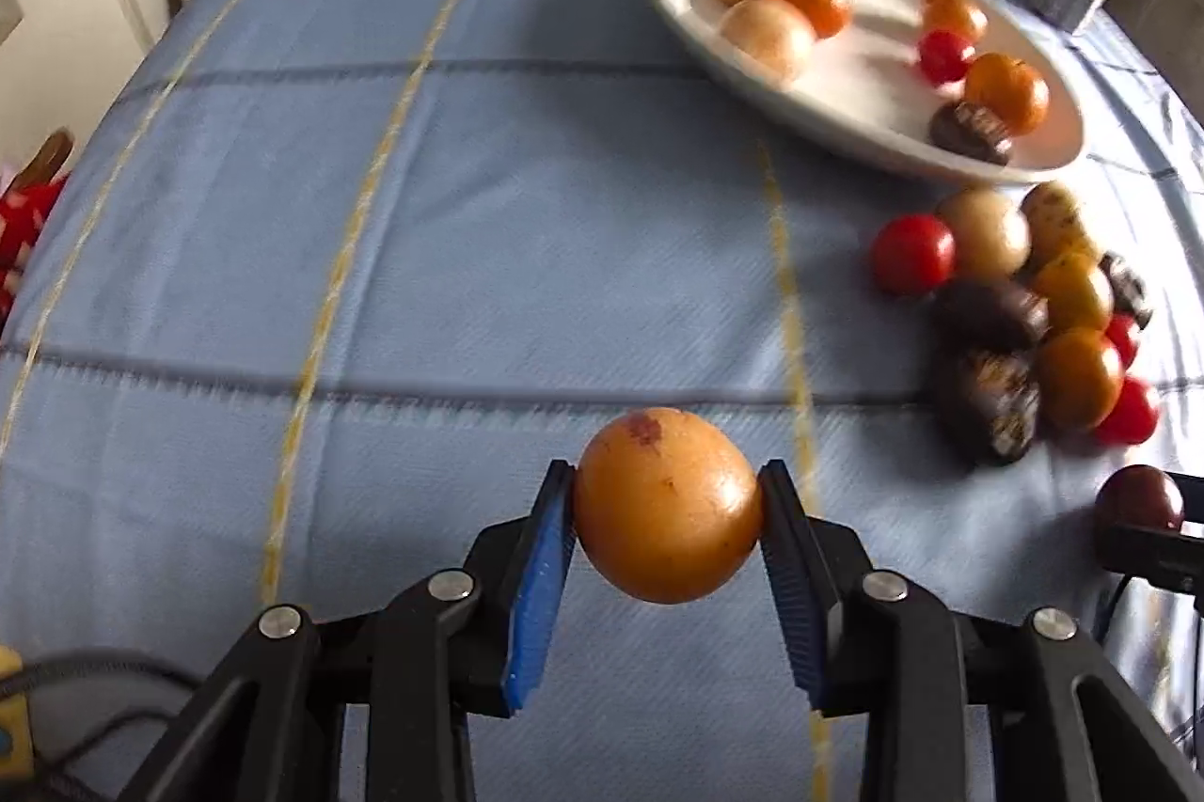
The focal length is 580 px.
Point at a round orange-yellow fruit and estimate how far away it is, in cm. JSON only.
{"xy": [665, 494], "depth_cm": 10.2}
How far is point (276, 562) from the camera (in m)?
0.130
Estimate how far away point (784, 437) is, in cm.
17.2
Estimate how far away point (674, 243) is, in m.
0.202
